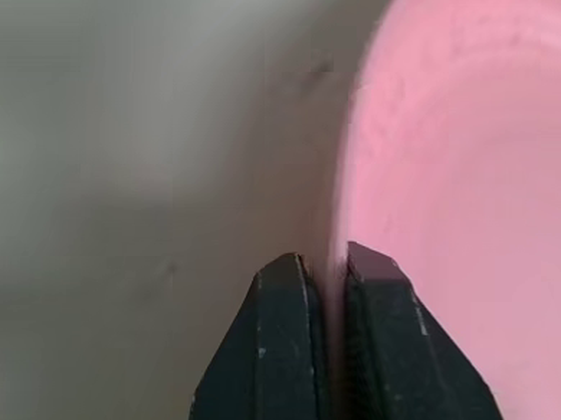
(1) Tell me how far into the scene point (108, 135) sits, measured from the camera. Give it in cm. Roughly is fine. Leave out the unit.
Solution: 12
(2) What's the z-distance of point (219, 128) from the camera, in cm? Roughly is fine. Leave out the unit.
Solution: 13
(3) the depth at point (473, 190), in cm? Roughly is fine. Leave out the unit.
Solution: 14
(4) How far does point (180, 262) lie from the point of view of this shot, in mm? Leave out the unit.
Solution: 118
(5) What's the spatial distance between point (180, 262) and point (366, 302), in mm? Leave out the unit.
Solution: 55
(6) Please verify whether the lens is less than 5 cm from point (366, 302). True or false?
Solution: false
